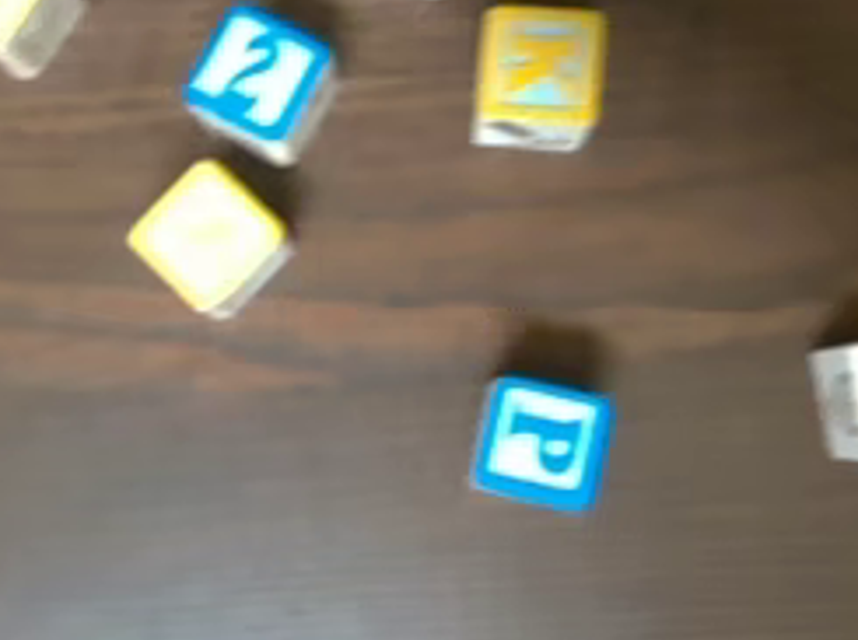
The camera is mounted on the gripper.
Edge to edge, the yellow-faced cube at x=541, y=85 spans 3.1 centimeters.
